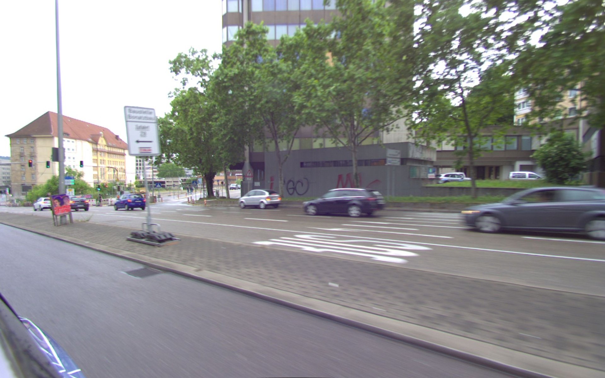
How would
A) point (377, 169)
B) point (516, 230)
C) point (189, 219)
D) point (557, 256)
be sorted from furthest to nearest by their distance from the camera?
1. point (377, 169)
2. point (189, 219)
3. point (516, 230)
4. point (557, 256)

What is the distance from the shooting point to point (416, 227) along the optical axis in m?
11.4

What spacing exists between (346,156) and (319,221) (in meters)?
17.4

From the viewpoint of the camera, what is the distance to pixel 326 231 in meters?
10.6

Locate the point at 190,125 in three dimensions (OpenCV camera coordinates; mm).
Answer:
(-9722, -5455, 28446)

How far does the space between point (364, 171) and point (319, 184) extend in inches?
212

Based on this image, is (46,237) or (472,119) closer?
(46,237)

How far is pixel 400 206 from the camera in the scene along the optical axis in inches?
609

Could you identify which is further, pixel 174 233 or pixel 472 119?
pixel 472 119

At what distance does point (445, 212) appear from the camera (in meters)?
18.2

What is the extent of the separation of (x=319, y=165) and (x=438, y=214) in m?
17.2

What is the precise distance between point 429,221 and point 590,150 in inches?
873

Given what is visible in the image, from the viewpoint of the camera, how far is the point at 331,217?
16.6 m

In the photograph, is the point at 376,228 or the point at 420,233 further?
the point at 376,228

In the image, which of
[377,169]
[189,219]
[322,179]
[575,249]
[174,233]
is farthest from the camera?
[322,179]

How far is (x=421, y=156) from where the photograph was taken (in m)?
29.4

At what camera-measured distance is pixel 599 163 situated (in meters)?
20.7

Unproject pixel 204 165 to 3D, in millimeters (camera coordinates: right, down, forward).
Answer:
(-10065, -2324, 34092)

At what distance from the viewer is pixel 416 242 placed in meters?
8.04

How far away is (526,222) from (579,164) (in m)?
19.2

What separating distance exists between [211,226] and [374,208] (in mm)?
7668

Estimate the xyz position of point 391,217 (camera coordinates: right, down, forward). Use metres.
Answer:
(4.82, 1.46, 16.25)

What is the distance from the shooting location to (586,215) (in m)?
8.36
